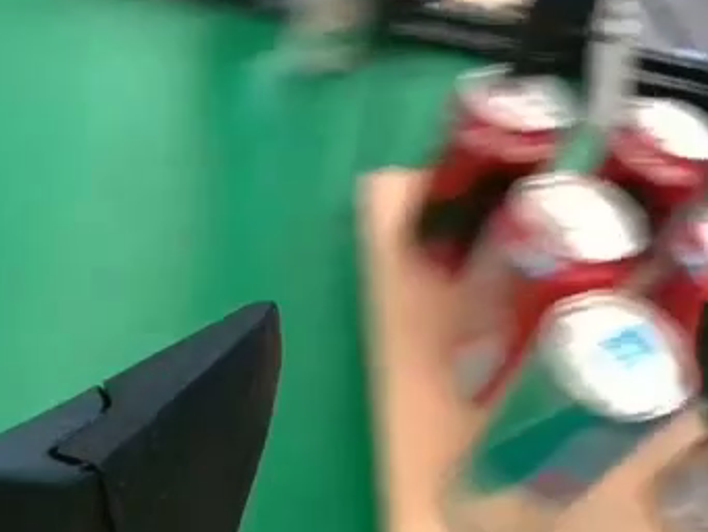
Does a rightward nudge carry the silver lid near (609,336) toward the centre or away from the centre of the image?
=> away from the centre
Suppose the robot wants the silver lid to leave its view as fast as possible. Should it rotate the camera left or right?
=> left
